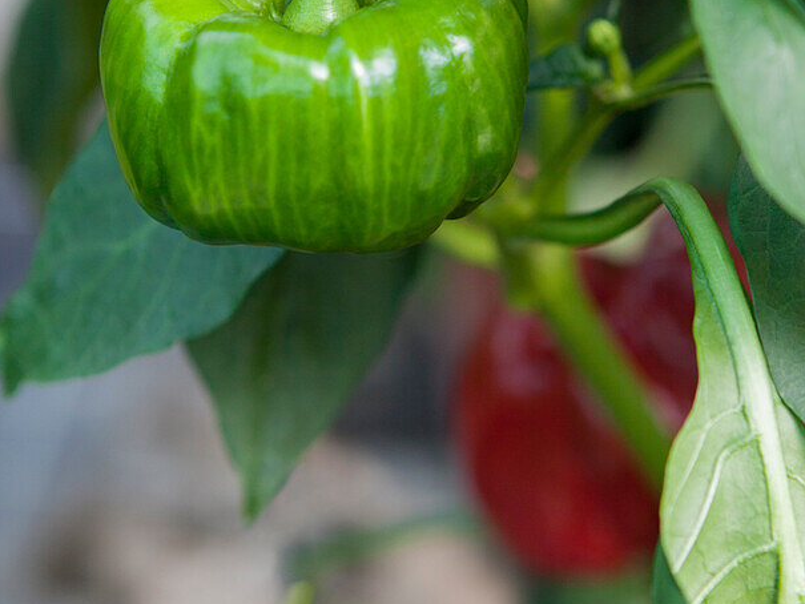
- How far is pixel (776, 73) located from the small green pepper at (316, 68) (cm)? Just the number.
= 7.3
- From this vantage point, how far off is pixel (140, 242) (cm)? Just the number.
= 40.7
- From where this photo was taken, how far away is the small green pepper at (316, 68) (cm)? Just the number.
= 32.5
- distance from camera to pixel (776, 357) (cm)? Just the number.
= 35.7
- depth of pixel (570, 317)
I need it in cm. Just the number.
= 47.2
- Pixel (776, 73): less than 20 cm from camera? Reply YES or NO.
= NO
